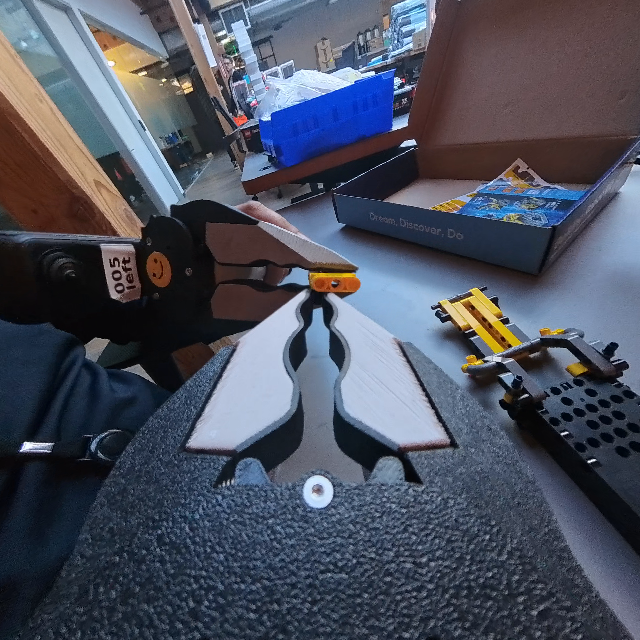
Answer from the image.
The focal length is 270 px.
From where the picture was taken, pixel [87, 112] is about 3.19 metres away.
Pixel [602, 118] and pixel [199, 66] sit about 5.13 metres from each other.
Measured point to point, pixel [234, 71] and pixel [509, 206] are 5.73 metres apart.
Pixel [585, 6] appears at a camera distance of 0.34 metres.
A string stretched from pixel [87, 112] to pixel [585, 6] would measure 4.69 metres.
